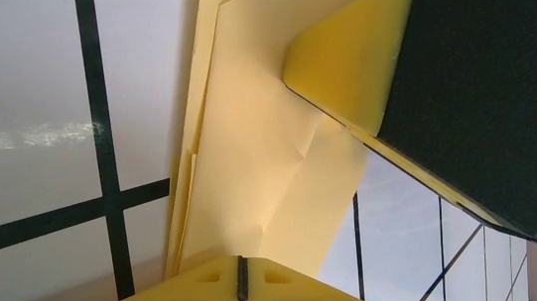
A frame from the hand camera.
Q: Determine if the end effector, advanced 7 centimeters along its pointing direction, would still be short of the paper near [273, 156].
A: no
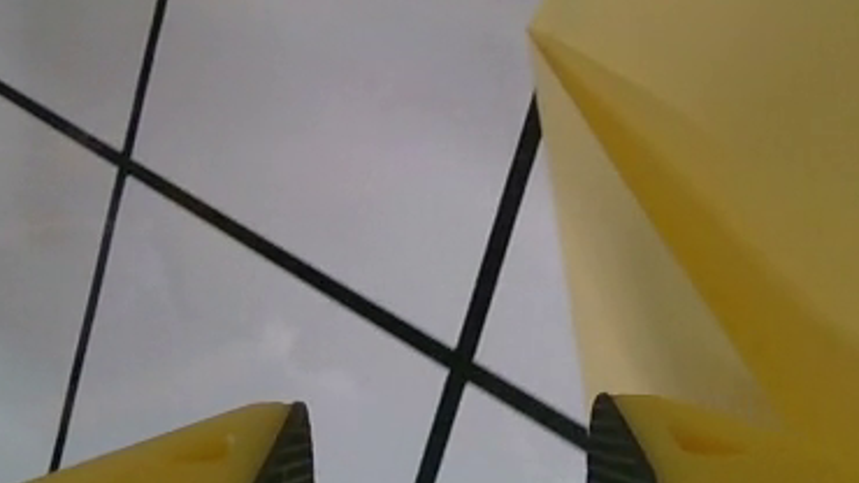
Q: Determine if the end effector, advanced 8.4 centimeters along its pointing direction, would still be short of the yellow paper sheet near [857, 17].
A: no
